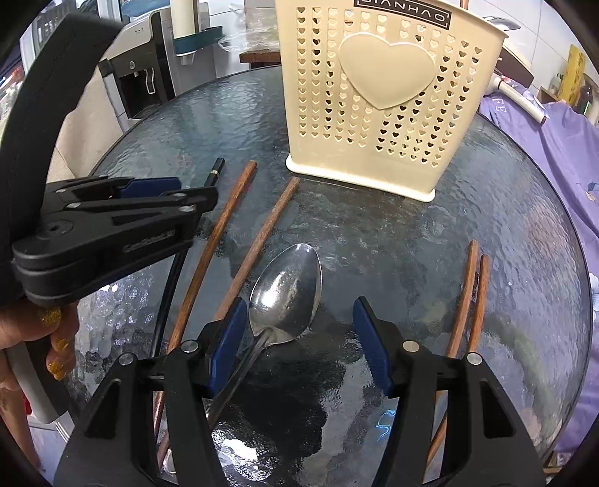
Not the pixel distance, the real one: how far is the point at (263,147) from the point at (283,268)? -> ~148 mm
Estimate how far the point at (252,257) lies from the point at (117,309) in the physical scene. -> ~110 mm
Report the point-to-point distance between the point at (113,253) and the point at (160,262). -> ~91 mm
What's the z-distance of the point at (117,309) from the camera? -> ~122 mm
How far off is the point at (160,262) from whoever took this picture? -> ~144 mm
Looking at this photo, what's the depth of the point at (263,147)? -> ~216 mm
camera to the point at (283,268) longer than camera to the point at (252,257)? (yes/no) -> no
